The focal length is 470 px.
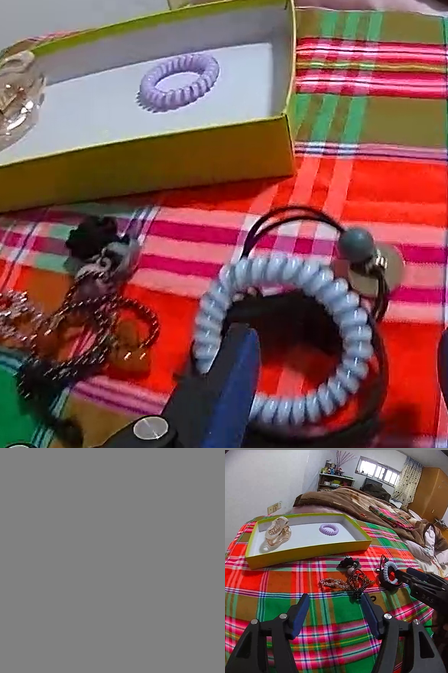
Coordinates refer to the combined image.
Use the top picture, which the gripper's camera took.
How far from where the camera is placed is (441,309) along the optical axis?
5.77 inches

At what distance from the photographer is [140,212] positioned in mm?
219

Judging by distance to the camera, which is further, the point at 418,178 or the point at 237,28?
the point at 237,28

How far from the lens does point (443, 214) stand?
17.3 cm

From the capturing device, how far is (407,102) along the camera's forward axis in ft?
0.747

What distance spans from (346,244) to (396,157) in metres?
0.064

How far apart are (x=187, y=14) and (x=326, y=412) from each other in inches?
10.74

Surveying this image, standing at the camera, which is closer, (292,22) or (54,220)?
(54,220)

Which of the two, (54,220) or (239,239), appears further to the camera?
(54,220)

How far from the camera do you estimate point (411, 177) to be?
19.2cm

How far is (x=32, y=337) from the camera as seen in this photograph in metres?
0.179

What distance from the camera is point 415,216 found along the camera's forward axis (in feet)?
0.579

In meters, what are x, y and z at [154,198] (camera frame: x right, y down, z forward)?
(-0.033, -0.012, 0.224)

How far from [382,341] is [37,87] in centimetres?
28.9

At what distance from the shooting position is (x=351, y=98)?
24.1cm

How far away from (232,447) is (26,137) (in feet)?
0.884

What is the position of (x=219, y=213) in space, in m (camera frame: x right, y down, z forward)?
(-0.002, -0.004, 0.205)
